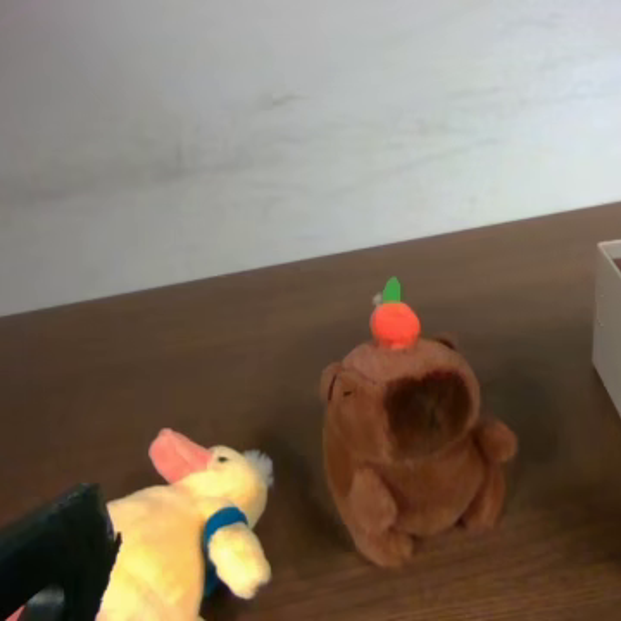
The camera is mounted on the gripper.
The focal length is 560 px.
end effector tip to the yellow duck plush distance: 0.200 metres
